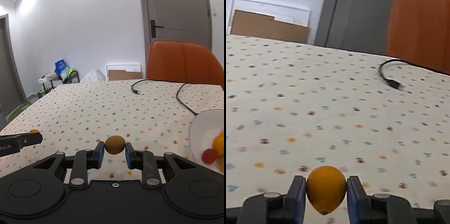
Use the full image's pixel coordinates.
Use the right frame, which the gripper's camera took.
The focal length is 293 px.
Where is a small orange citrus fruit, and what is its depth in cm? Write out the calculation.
Position in the image: (326, 194)
Edge pixels: (326, 165), (326, 214)
Size in pixels = 214 - 165 = 49 px
Real size ~ 2.6 cm
Depth = focal length * real size / size in pixels = 293 * 2.6 / 49 = 15.5 cm
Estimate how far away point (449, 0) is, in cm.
68.7
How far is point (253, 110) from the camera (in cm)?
29.6
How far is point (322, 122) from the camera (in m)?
0.306
